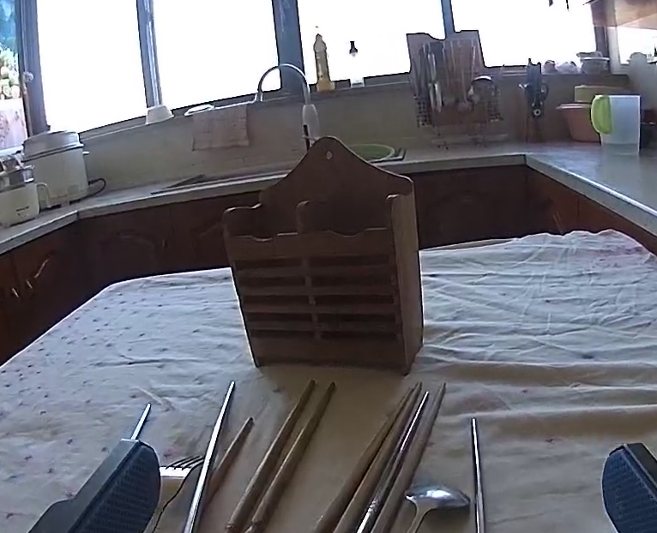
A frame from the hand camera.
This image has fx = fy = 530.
In this image, the depth of the spot at pixel 632,108 is roughly 1165 mm.
The spot at pixel 341,522 is at a depth of 255 mm.
Of the spot at pixel 515,1 and the spot at pixel 231,386, the camera is farther from the spot at pixel 515,1.
From the lens, the spot at pixel 557,213 is about 1109 mm away.
Relative to the camera, the spot at pixel 242,251 is deeper than the spot at pixel 524,467 by 162 mm.
